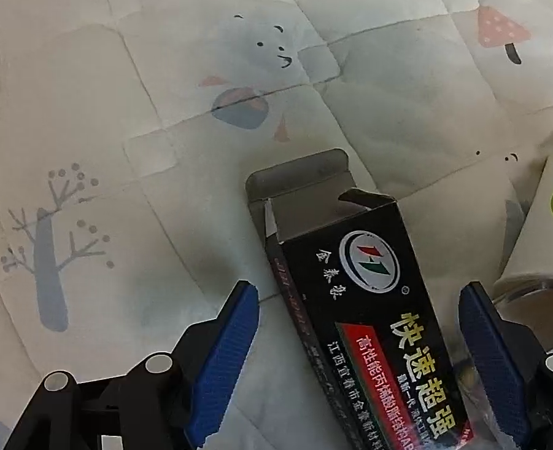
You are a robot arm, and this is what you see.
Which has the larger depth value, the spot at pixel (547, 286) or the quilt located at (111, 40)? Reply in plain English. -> Of the pair the spot at pixel (547, 286) and the quilt located at (111, 40), the one farther out is the quilt located at (111, 40).
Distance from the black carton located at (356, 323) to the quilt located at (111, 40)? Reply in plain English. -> The black carton located at (356, 323) lies at a distance from the quilt located at (111, 40) of about 14.8 centimetres.
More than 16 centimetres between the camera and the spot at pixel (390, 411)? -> nope
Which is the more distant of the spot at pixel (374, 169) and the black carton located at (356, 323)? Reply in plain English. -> Depth comparison of the spot at pixel (374, 169) and the black carton located at (356, 323): the farther is the spot at pixel (374, 169).
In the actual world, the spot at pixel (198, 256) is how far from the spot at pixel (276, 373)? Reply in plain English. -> The spot at pixel (276, 373) lies at a distance from the spot at pixel (198, 256) of about 5.1 centimetres.
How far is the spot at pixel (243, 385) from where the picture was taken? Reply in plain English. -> Seen from the camera, the spot at pixel (243, 385) lies at a depth of 13.2 centimetres.
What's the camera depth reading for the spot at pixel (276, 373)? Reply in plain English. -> The spot at pixel (276, 373) is at a depth of 13.4 centimetres.
